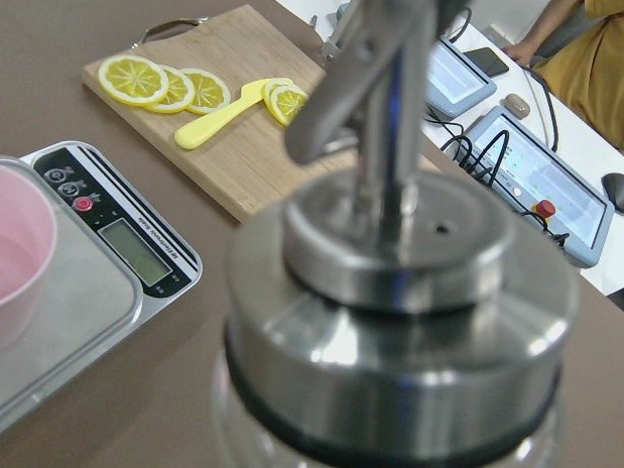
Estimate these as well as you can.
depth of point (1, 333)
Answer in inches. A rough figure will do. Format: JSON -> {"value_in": 9}
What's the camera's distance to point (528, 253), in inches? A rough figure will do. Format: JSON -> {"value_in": 6}
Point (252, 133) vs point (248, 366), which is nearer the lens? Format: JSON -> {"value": "point (248, 366)"}
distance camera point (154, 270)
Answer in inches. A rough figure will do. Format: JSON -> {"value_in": 13}
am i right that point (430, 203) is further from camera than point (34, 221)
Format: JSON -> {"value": false}
